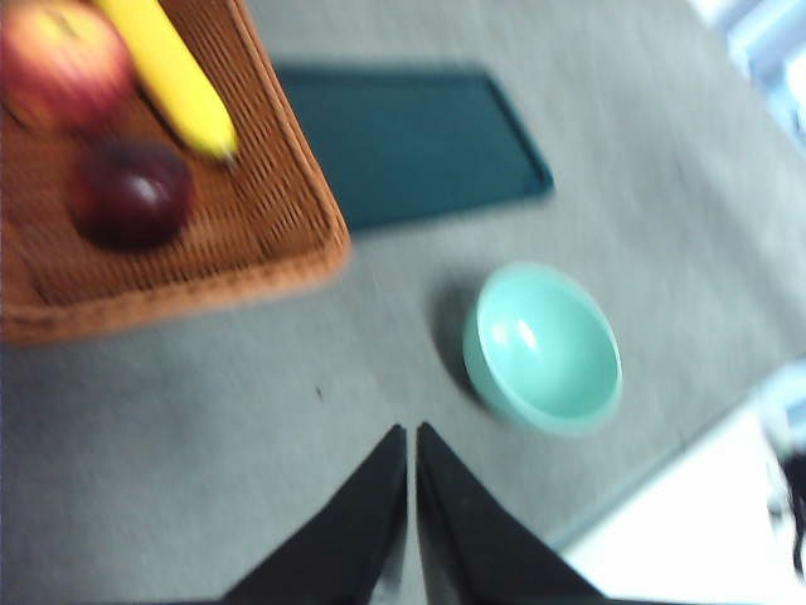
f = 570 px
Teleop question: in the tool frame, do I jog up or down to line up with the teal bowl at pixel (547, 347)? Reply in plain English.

To aim directly at the teal bowl at pixel (547, 347), the end effector must shift, in its own frame, down.

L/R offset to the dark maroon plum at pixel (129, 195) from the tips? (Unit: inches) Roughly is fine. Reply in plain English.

The left/right gap between the gripper fingers and the dark maroon plum at pixel (129, 195) measures 6in to the left.

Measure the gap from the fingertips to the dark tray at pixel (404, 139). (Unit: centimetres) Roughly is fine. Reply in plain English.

From the fingertips, the distance to the dark tray at pixel (404, 139) comes to 41cm.

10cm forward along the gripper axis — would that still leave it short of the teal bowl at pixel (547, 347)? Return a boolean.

true

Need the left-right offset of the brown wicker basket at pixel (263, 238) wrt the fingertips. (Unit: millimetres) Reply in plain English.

The arm's lateral step to align the jaws with the brown wicker basket at pixel (263, 238) is 99mm to the left.

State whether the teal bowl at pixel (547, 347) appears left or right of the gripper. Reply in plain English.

To grasp the teal bowl at pixel (547, 347), the jaws have to slide right.

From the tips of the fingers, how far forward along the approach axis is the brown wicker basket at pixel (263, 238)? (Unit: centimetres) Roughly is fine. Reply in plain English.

Depth-wise, along the approach, the brown wicker basket at pixel (263, 238) lies in front of the fingers by 26cm.

